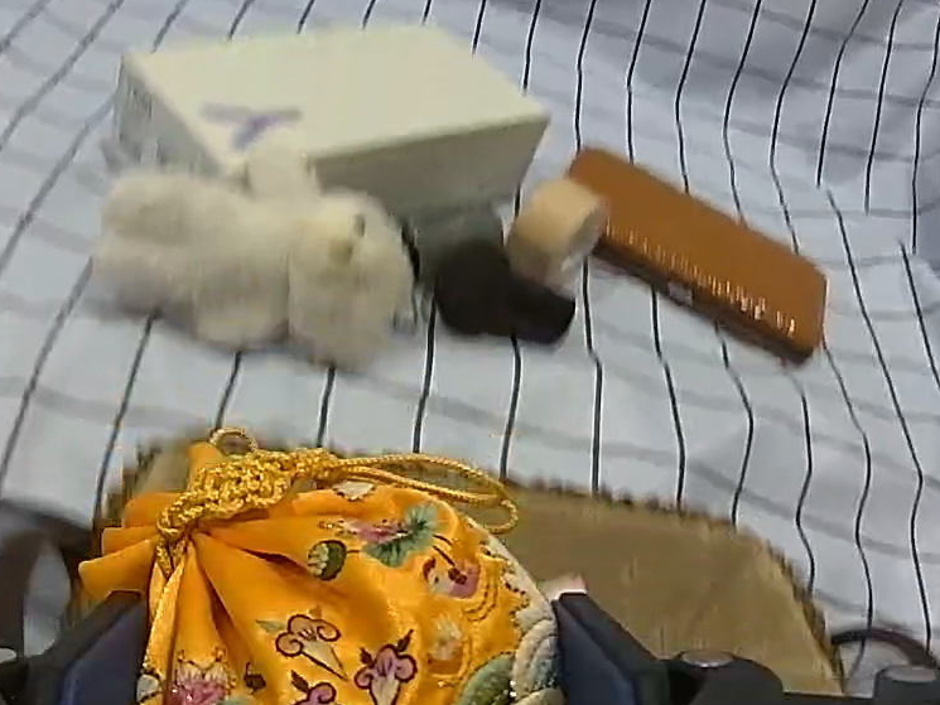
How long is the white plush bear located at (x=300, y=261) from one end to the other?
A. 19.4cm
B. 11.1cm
B
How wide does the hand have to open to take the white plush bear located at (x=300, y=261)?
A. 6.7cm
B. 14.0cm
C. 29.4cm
A
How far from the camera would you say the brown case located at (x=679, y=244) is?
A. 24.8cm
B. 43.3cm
B
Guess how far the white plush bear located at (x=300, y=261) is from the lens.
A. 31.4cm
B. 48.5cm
A
